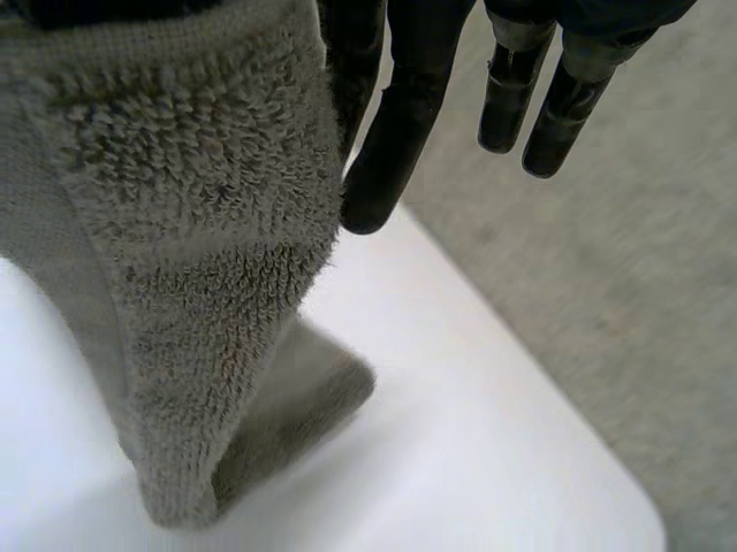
Input: Checking: how far is the point at [342, 291] from my camera right now?
Output: 0.548 meters
Input: Checking: how far is the point at [481, 191] from my camera right now?
Output: 0.690 meters
Input: Checking: how far is the point at [736, 388] from my camera right now?
Output: 0.538 meters
Input: Checking: how far is the point at [610, 481] from my camera right now?
Output: 0.583 meters
Input: Checking: how far is the point at [679, 401] from my camera right now?
Output: 0.572 meters
